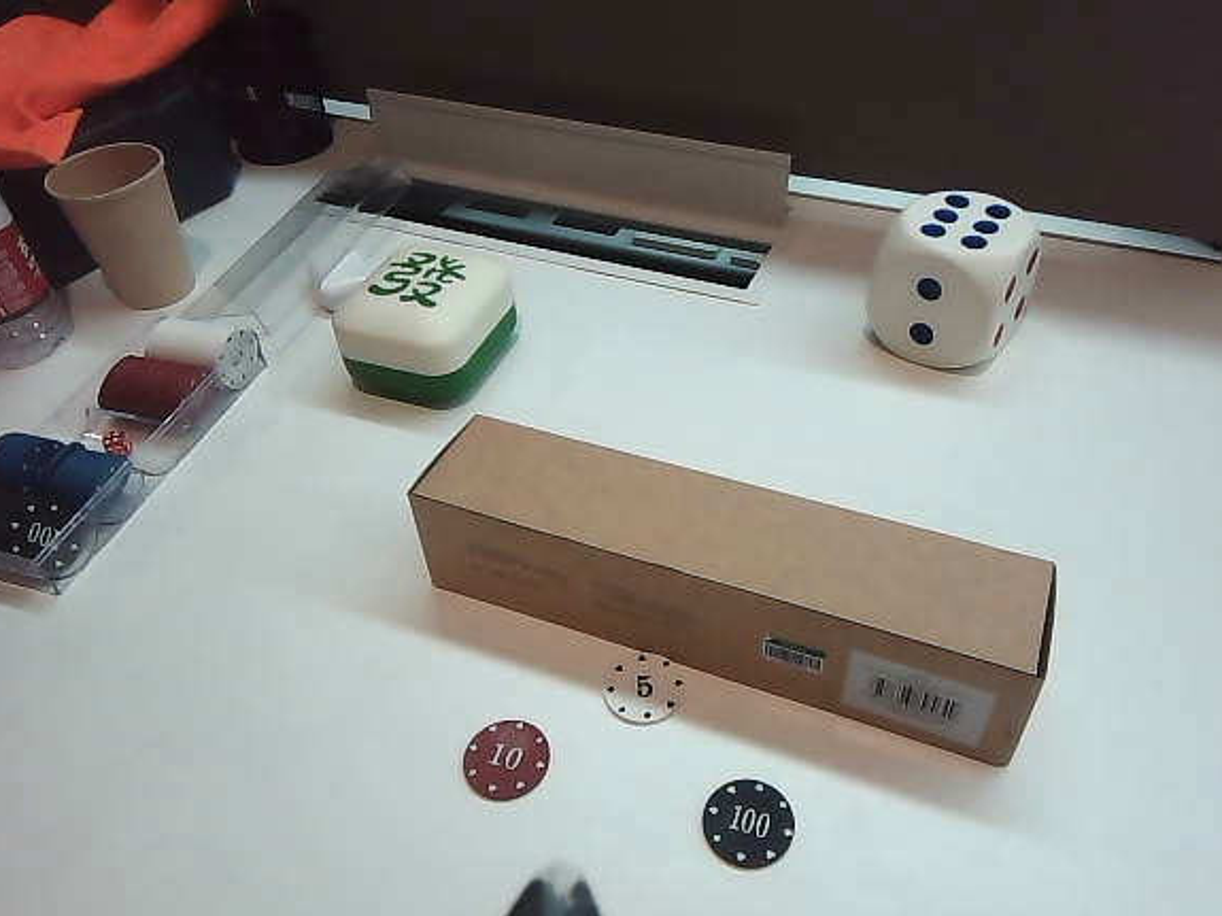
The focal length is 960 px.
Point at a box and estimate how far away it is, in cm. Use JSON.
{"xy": [902, 628], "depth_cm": 39.7}
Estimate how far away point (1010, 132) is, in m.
0.671
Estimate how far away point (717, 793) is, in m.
0.419
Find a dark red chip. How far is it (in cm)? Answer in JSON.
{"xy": [504, 764], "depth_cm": 43.2}
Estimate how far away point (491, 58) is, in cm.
78.6
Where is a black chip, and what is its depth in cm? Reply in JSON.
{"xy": [747, 819], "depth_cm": 41.1}
